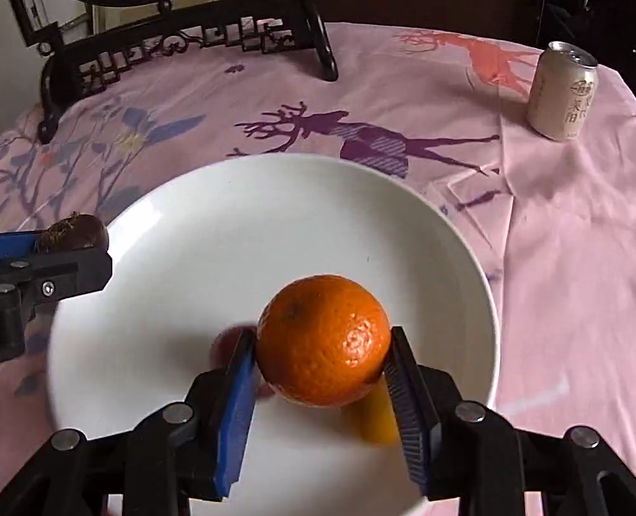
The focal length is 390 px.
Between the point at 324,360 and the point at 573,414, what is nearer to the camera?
the point at 324,360

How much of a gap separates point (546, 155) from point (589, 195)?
64mm

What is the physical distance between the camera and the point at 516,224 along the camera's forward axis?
10.24 inches

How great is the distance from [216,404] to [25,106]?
148.5cm

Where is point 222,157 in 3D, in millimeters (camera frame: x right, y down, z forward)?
(-83, -86, 327)

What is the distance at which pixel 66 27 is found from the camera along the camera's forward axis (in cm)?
103.2

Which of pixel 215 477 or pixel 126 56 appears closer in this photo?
pixel 215 477

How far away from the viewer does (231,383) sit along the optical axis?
0.090m

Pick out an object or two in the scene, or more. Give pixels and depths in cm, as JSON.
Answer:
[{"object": "brown fruit", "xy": [73, 232], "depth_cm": 16.4}, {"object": "orange", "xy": [325, 340], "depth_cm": 10.3}, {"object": "drink can", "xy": [564, 92], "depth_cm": 28.7}]

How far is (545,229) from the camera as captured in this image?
10.07 inches

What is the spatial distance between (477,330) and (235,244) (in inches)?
6.44

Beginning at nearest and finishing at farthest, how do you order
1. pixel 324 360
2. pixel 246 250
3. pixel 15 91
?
pixel 324 360
pixel 246 250
pixel 15 91

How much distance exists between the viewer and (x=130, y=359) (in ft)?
0.711

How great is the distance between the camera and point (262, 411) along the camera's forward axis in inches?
7.77

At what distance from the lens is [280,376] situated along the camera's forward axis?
106mm

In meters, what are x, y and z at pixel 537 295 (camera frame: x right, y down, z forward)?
(0.143, 0.026, 0.228)

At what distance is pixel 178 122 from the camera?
372mm

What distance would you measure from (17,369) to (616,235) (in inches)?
18.37
